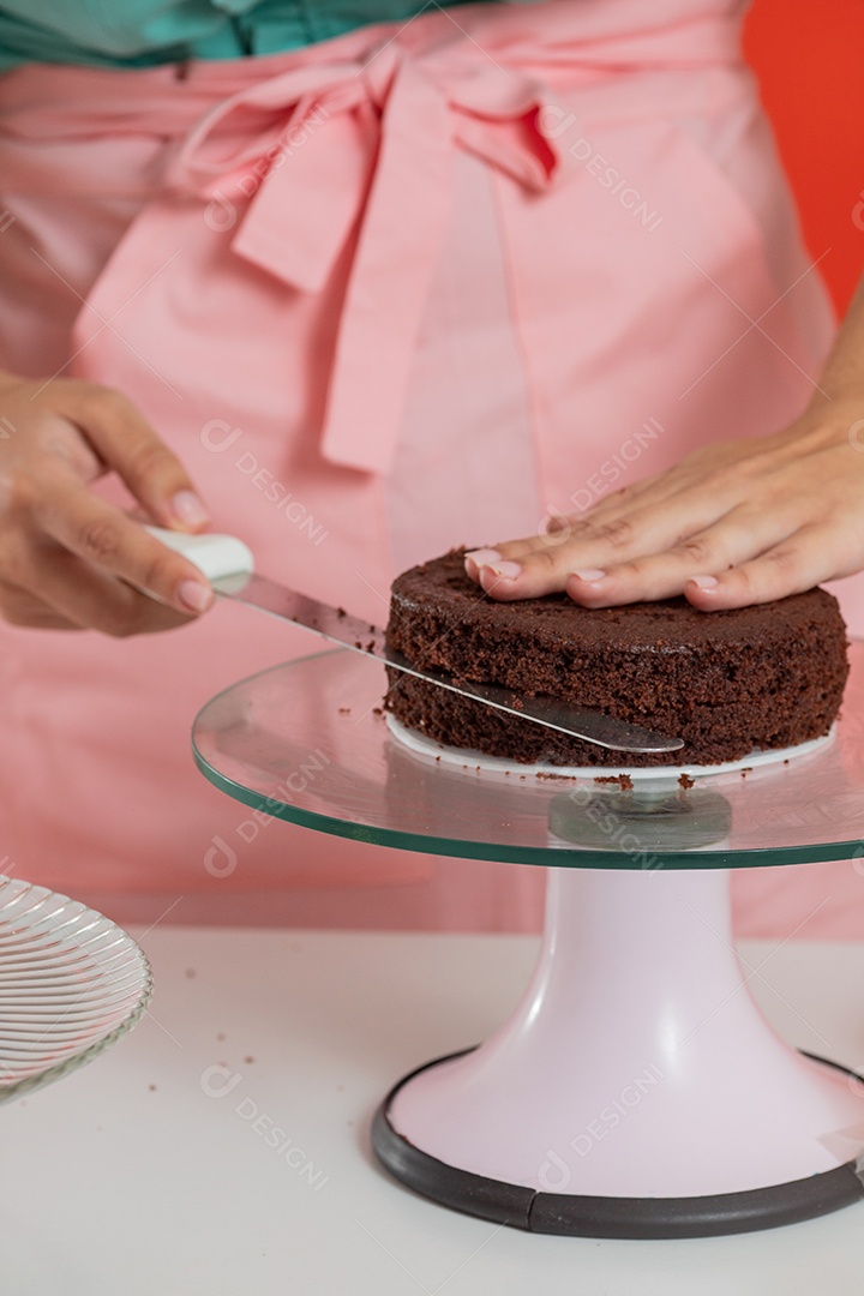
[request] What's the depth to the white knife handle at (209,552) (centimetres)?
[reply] 81.6 centimetres.
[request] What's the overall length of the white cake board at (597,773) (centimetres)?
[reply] 14.0 centimetres.
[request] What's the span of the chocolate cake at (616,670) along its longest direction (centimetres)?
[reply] 14.7 centimetres.
